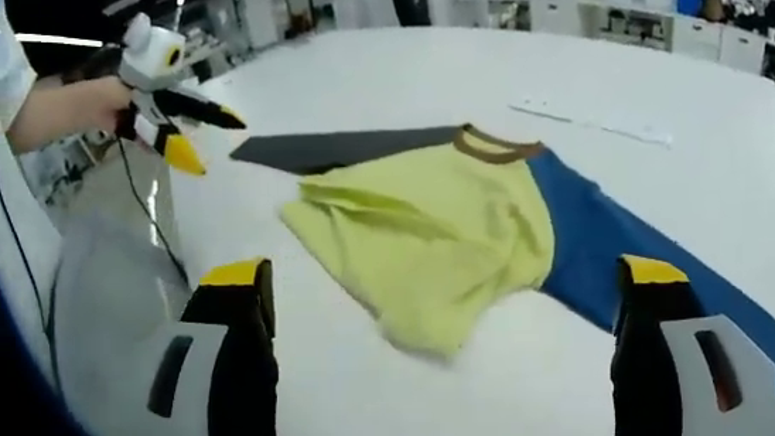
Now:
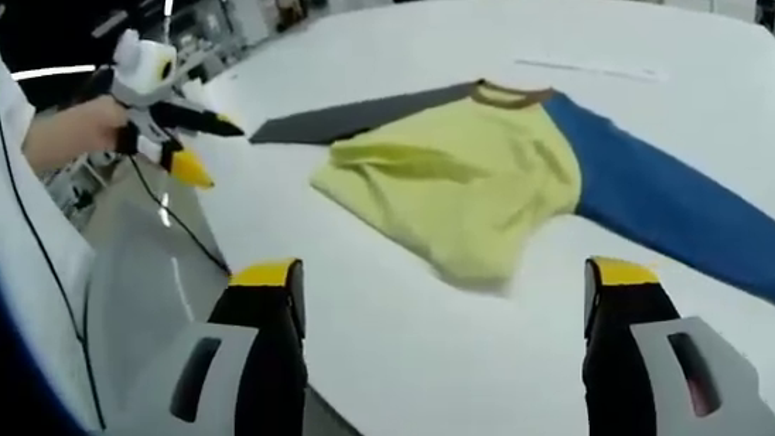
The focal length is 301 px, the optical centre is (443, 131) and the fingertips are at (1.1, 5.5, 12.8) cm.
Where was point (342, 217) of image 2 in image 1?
[302, 256]
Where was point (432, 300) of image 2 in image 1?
[376, 361]
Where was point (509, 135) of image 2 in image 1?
[485, 193]
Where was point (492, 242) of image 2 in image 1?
[447, 312]
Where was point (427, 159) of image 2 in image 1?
[393, 210]
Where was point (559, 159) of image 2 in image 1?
[533, 227]
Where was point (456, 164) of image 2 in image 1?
[421, 221]
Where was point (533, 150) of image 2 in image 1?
[507, 214]
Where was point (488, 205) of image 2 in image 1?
[449, 271]
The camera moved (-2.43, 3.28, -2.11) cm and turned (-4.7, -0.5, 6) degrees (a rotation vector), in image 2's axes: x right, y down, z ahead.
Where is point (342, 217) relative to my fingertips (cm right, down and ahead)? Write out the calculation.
Match in image 1: (302, 256)
Lens distortion: too large to triangulate
Depth by eye ≈ 31.8 cm
Right of the camera ≈ -11.4 cm
Down from the camera ≈ 9.7 cm
From the fingertips = (right, down, depth) − fingertips = (-11.4, 9.7, 31.8) − (1.1, 5.5, 12.8) = (-12.5, 4.2, 19.0) cm
Would closing now pinch that exact spot? no
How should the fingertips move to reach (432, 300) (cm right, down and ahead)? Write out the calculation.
Match in image 1: (376, 361)
Lens distortion: too large to triangulate
Depth by eye ≈ 21.8 cm
Right of the camera ≈ -0.9 cm
Down from the camera ≈ 13.8 cm
From the fingertips = (right, down, depth) − fingertips = (-0.9, 13.8, 21.8) − (1.1, 5.5, 12.8) = (-2.0, 8.3, 9.0) cm
Would closing now pinch that exact spot? no
